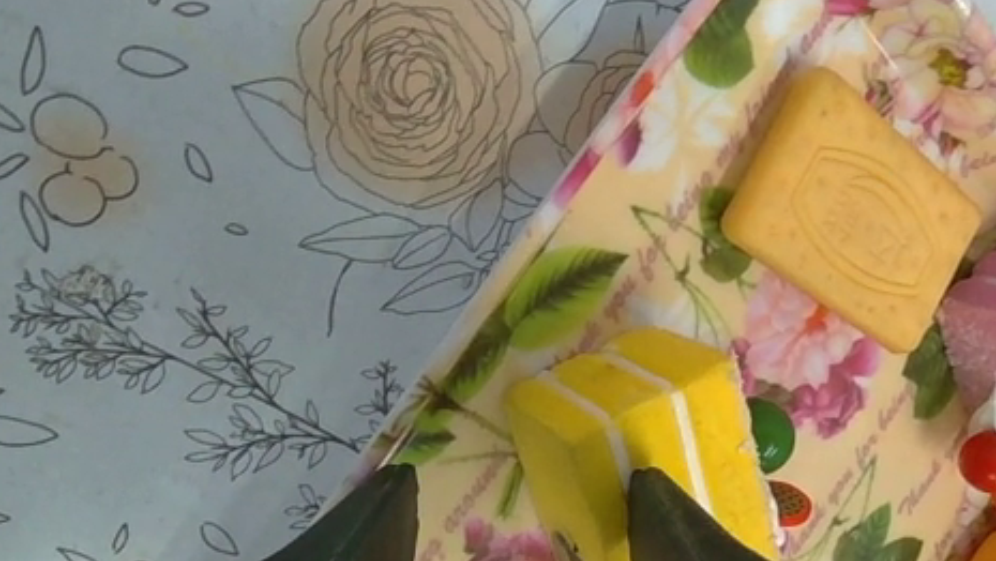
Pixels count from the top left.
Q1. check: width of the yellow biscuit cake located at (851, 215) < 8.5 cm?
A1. Yes.

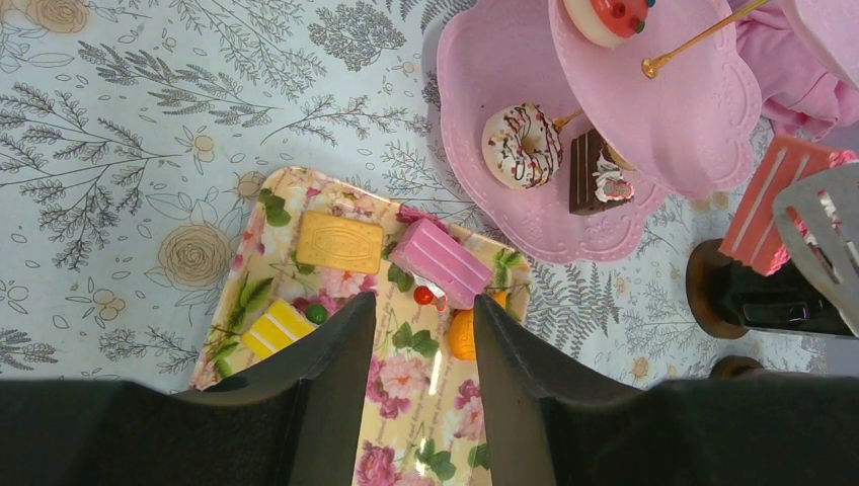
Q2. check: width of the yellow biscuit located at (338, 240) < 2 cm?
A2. No.

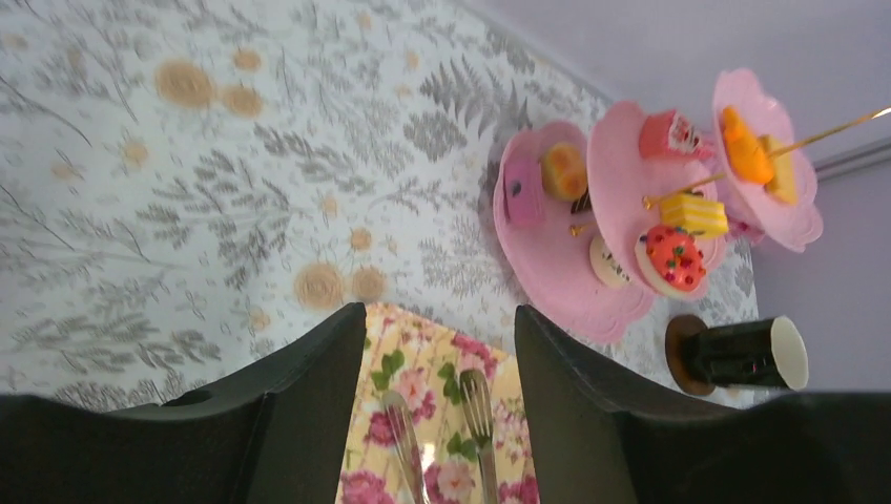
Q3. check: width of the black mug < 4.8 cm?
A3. No.

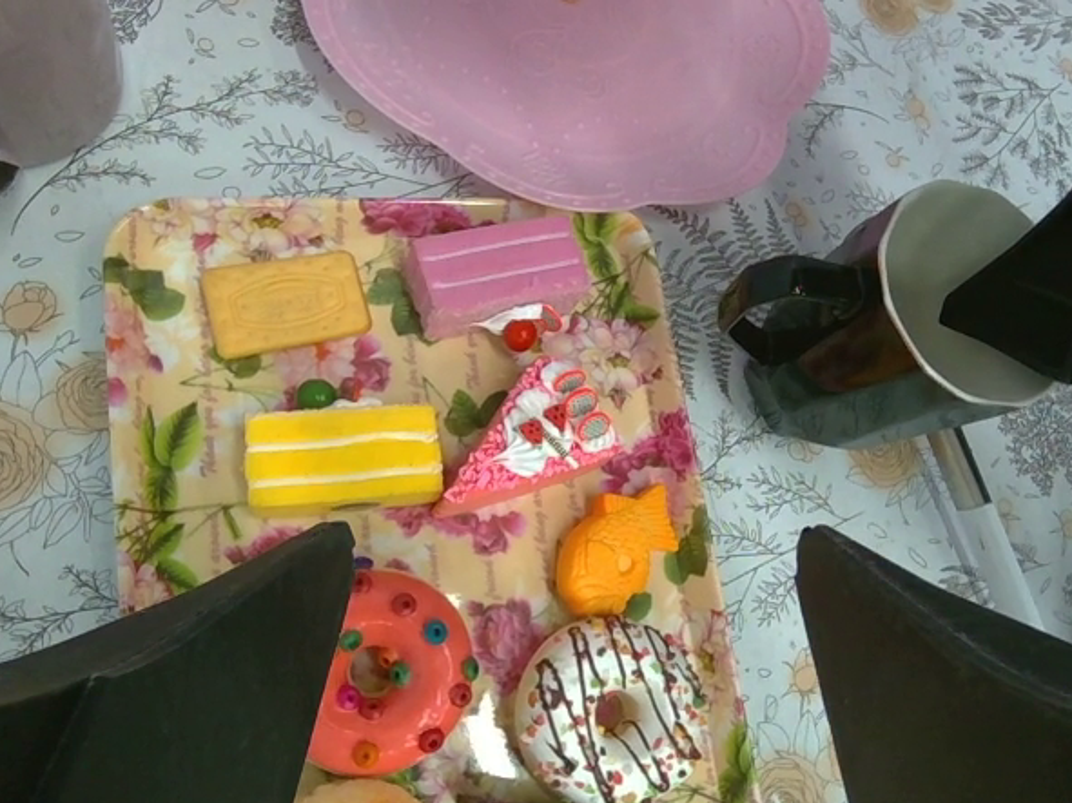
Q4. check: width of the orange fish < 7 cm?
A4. Yes.

